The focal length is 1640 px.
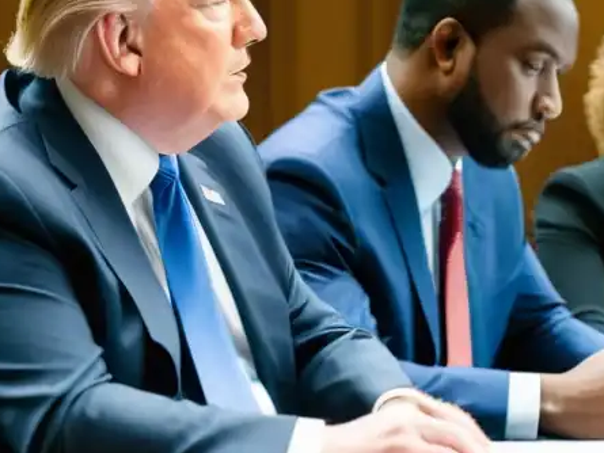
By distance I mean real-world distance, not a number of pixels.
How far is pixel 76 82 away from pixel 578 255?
4.89 ft

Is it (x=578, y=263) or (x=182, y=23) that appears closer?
(x=182, y=23)

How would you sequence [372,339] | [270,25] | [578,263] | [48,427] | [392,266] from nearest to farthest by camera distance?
[48,427] → [372,339] → [392,266] → [578,263] → [270,25]

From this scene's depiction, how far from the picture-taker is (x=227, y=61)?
73.6 inches

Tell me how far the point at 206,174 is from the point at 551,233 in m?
1.22

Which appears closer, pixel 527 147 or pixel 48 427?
pixel 48 427

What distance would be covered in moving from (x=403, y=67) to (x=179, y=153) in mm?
856

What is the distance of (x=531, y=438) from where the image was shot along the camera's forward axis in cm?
209

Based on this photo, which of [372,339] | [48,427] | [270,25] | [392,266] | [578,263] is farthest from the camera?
[270,25]

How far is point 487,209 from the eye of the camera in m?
2.77

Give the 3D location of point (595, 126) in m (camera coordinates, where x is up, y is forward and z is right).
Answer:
(0.21, 3.47, 0.62)

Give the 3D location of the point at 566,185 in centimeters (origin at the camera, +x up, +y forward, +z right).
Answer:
(8, 318, 52)

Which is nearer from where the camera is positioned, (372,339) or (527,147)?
(372,339)

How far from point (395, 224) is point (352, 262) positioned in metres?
0.11

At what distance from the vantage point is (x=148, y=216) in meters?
1.90

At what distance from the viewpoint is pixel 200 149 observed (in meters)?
2.12

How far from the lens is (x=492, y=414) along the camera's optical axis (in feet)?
6.88

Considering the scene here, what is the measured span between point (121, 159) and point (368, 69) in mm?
4163

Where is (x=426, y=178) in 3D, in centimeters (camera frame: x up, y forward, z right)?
(8, 267, 20)

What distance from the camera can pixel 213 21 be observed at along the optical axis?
6.10ft

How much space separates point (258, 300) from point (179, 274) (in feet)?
0.56

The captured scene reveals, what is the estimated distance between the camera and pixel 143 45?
1.83 meters

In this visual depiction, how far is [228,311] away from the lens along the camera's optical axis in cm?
200
